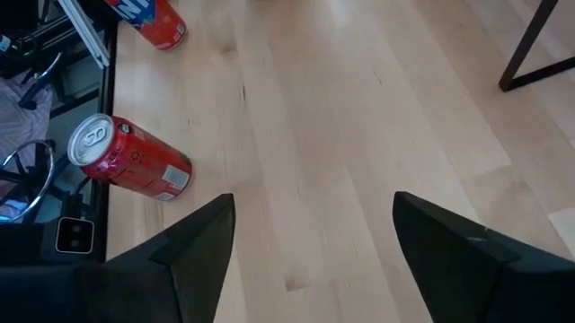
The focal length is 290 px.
Prompt: What distance separates the can at x=122, y=157 from the camera, in centimetres?
Response: 27.4

Prompt: The can at x=122, y=157 — left of the gripper or not?
Response: yes

